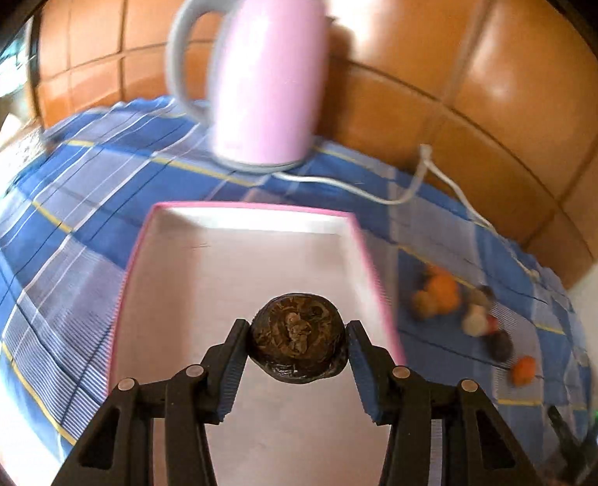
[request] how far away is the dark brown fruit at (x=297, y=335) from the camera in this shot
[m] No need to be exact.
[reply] The distance from the camera to the dark brown fruit at (x=297, y=335) is 0.09 m.
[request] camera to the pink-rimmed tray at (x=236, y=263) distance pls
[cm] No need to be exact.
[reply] The z-distance from the camera to the pink-rimmed tray at (x=236, y=263) is 20 cm.
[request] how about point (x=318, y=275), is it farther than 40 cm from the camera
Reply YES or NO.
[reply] NO
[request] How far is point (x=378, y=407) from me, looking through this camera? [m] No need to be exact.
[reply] From the viewpoint of this photo, point (x=378, y=407) is 0.06 m away.
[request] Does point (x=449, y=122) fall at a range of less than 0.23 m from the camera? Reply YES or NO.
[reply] NO
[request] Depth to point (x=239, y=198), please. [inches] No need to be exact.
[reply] Relative to the camera, point (x=239, y=198) sits at a depth of 10 in.
